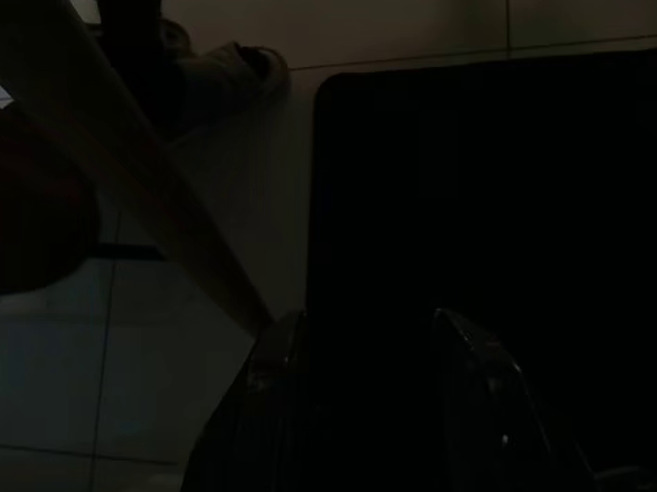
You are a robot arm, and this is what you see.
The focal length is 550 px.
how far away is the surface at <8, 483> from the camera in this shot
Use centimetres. 84.6 centimetres
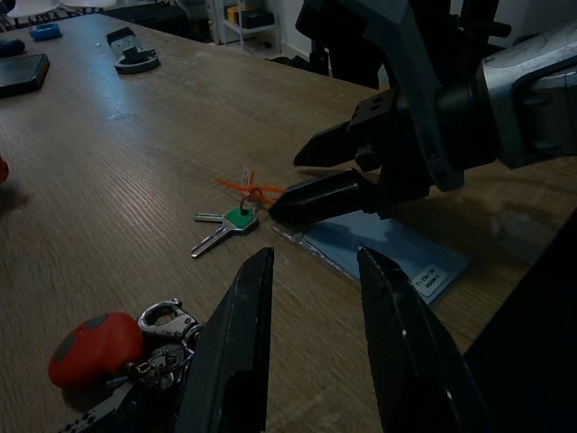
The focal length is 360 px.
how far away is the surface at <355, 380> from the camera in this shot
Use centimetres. 16.9 centimetres
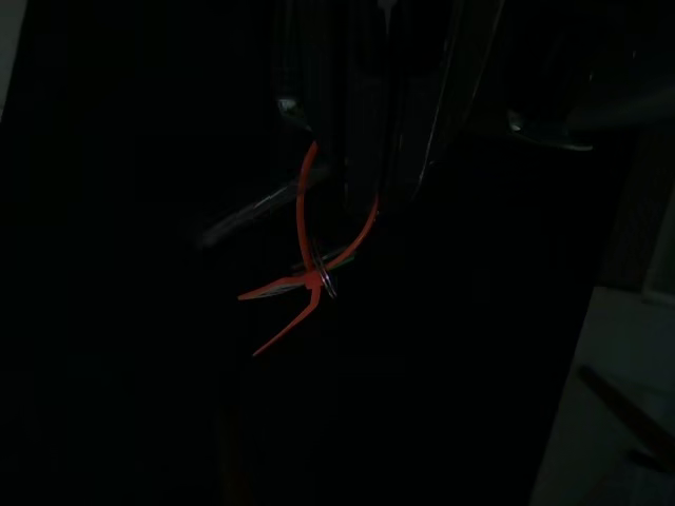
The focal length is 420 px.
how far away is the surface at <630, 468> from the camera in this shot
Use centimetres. 84.2 centimetres
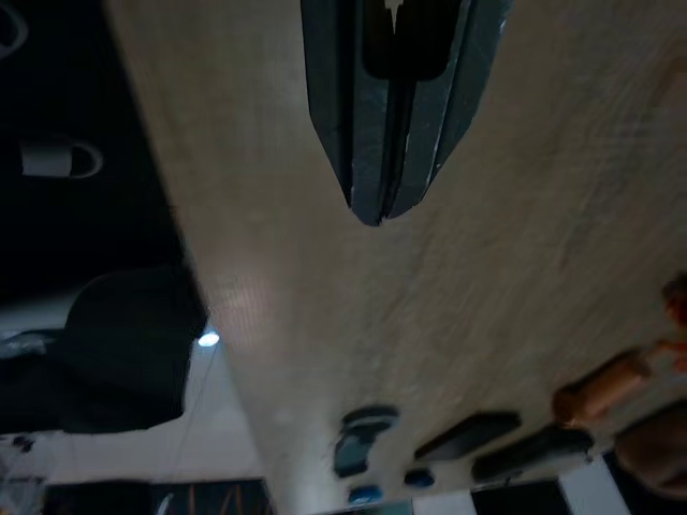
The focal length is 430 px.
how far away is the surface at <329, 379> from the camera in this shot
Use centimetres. 38.4 centimetres
